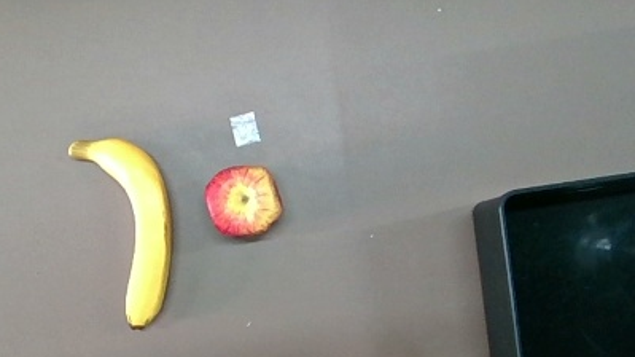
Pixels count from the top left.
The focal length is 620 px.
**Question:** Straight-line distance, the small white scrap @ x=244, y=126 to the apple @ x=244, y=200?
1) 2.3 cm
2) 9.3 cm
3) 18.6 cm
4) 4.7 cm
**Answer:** 2

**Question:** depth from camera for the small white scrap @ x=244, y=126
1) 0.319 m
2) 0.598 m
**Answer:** 2

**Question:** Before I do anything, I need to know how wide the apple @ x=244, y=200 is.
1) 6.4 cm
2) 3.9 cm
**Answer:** 1

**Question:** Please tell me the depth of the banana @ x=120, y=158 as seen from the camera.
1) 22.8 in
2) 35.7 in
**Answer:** 1

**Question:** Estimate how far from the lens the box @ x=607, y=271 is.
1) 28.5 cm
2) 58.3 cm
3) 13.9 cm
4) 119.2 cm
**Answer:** 2

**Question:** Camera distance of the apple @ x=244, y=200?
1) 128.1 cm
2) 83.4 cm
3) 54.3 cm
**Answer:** 3

